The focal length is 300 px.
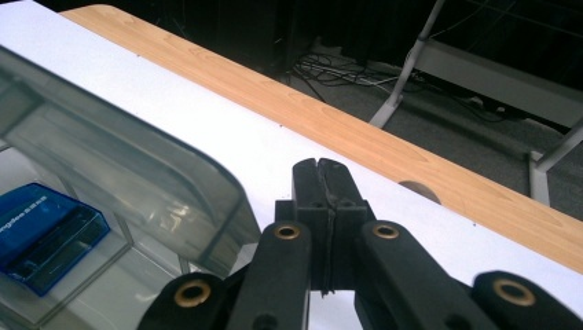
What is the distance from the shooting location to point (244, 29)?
1.372 metres

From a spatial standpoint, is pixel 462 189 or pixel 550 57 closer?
pixel 462 189

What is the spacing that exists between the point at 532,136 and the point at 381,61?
3.170 ft

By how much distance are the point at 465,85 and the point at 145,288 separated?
161.1 cm

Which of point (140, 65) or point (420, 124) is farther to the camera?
point (420, 124)

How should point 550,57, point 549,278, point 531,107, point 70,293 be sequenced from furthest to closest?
point 550,57, point 531,107, point 549,278, point 70,293

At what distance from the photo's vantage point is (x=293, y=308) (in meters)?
0.050

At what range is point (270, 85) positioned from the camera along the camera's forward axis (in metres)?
0.393

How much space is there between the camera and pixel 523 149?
1.558m

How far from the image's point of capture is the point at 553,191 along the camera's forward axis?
132.7 cm

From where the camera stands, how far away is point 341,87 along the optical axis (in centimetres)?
170.0

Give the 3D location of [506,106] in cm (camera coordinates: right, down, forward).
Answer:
(123.1, -33.9, 168.4)

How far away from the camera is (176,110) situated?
29.7 centimetres

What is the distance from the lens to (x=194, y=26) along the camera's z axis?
4.344 ft

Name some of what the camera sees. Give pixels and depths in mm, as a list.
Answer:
- flat blue case [43,234]: 171 mm

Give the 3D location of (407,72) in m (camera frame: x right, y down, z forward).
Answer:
(0.569, -0.455, 1.440)

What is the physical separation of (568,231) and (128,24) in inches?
24.01

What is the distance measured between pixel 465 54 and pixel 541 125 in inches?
33.20
